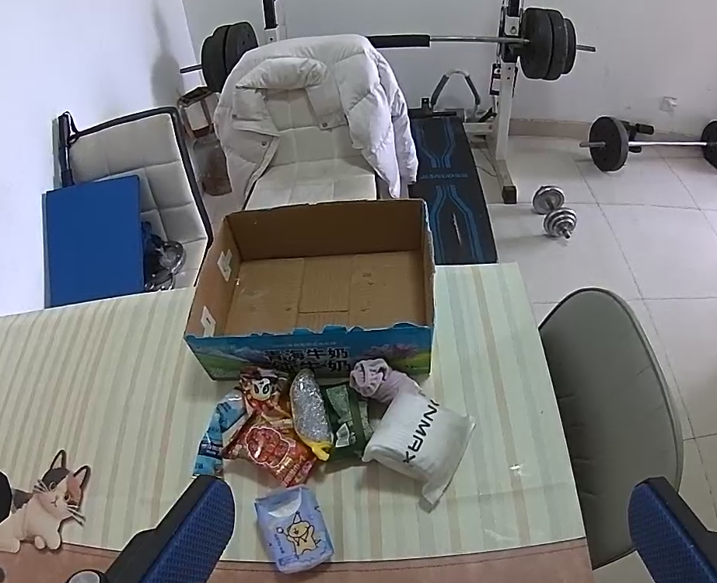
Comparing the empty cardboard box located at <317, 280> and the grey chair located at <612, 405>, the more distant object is the empty cardboard box.
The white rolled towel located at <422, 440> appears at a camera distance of 531 millimetres.
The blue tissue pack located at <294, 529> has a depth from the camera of 504 millimetres.
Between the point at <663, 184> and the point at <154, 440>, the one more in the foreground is the point at <154, 440>.
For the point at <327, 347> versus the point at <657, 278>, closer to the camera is the point at <327, 347>.
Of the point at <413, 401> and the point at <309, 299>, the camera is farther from the point at <309, 299>.
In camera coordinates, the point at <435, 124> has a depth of 2051 millimetres.
